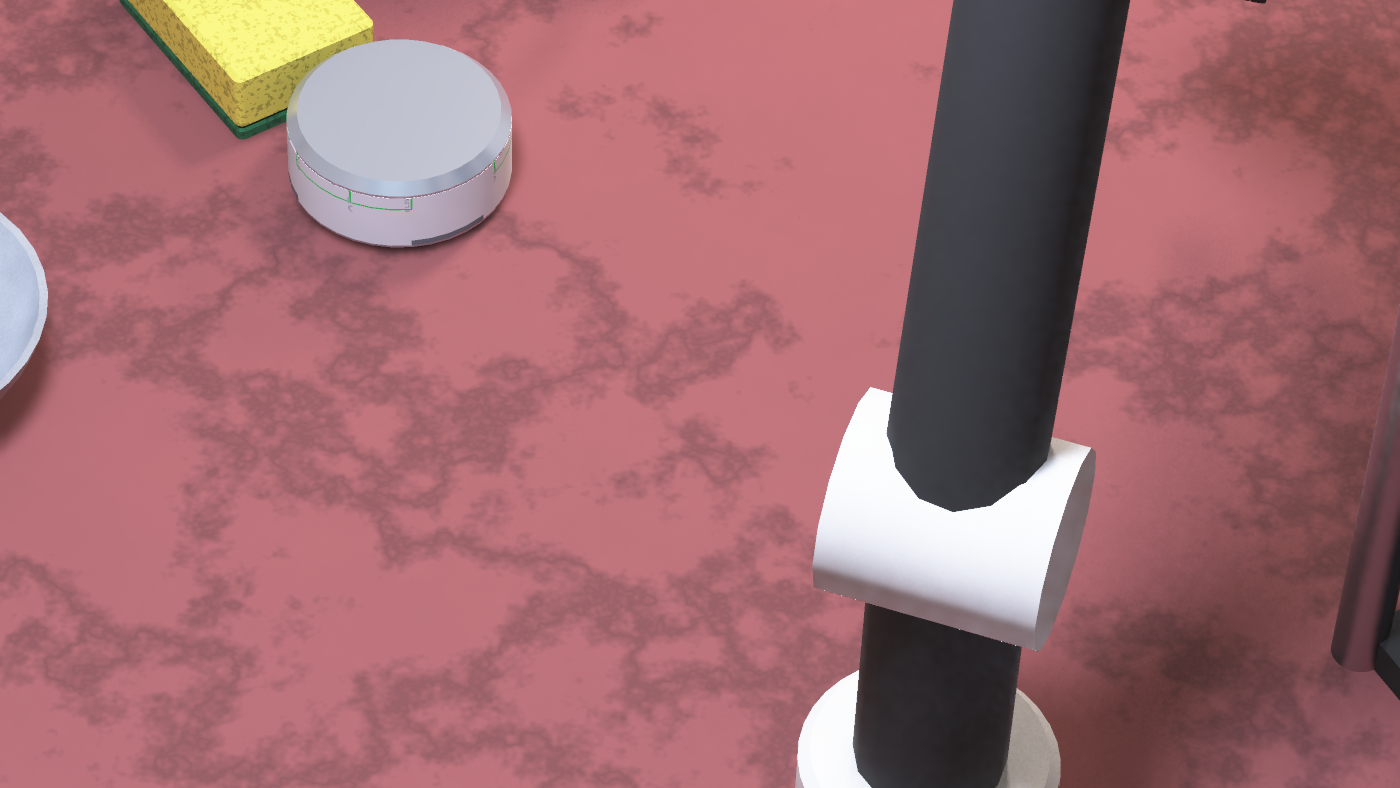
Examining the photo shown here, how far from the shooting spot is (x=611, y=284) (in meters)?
1.80

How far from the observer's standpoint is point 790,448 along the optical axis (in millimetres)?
1750

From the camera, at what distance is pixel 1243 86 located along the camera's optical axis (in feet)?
6.19

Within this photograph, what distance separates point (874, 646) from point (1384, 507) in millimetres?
193

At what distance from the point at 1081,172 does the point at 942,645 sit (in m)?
0.18

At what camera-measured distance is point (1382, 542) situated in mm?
1636

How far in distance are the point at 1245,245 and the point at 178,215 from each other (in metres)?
0.41

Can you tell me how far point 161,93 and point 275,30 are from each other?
5.6 cm

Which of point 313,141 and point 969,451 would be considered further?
point 313,141

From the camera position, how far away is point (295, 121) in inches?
71.19

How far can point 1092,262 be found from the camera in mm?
1819

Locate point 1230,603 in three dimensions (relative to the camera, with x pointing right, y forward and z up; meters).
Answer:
(0.188, 1.707, -0.074)

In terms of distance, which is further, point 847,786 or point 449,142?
point 449,142

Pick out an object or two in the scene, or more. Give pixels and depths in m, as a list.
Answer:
- can (399, 143): 1.801 m

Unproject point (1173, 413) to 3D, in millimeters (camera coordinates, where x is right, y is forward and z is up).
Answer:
(174, 1768, -7)

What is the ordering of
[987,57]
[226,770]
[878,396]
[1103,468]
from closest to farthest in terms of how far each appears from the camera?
[987,57]
[878,396]
[226,770]
[1103,468]

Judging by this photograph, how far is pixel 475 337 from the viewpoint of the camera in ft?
5.85

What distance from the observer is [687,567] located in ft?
5.61
